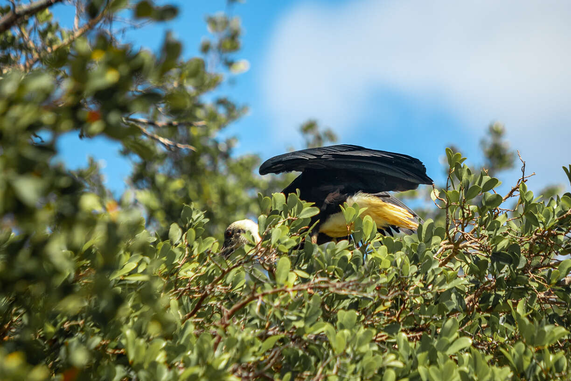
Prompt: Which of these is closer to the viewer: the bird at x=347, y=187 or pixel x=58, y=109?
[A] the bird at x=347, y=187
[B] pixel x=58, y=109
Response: [B]

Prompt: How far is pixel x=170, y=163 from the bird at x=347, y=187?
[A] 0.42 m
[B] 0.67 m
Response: [B]

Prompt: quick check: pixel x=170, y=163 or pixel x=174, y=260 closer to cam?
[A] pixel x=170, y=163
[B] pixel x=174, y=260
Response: [B]

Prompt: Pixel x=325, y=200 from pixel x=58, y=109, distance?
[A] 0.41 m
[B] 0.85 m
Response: [B]

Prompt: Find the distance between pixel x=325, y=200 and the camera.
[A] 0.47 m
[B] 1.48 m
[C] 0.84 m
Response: [B]

